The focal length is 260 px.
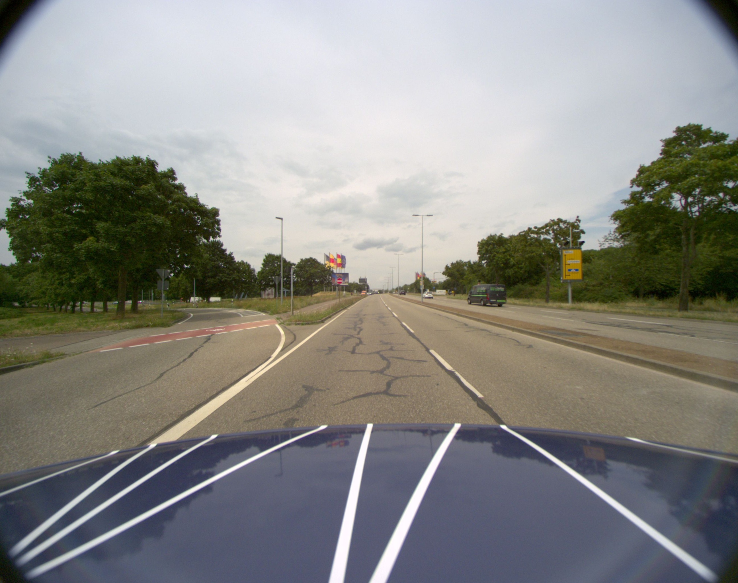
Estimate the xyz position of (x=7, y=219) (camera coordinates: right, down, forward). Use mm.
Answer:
(-20735, -4285, 14819)

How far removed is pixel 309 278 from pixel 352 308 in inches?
2182

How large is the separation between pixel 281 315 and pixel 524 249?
25904 mm

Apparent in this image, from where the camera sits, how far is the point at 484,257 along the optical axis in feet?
128

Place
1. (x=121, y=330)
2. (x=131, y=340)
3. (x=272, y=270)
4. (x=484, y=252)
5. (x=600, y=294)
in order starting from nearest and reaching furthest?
(x=131, y=340) < (x=121, y=330) < (x=600, y=294) < (x=484, y=252) < (x=272, y=270)

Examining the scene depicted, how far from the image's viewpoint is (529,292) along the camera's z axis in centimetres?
4206

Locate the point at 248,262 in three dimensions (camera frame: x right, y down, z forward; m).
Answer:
(-37.03, -9.80, 78.66)

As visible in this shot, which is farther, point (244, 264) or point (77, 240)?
point (244, 264)

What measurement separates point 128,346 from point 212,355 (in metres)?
4.96

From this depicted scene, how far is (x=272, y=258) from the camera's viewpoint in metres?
76.1

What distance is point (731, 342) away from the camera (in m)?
8.80

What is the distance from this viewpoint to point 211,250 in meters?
58.1

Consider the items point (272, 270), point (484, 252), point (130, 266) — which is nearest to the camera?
point (130, 266)

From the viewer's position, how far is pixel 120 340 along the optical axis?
36.2ft

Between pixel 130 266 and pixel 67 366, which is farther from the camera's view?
pixel 130 266

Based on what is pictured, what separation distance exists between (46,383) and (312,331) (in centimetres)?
717

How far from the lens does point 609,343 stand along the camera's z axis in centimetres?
813

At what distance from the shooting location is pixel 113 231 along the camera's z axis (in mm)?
14539

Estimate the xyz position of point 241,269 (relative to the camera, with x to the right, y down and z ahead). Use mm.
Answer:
(-30789, -5999, 61916)

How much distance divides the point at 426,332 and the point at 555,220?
24.8 meters

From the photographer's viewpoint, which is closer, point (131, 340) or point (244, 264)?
point (131, 340)

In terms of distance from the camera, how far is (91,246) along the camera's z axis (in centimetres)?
1425

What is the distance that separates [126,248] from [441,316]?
21.9 metres
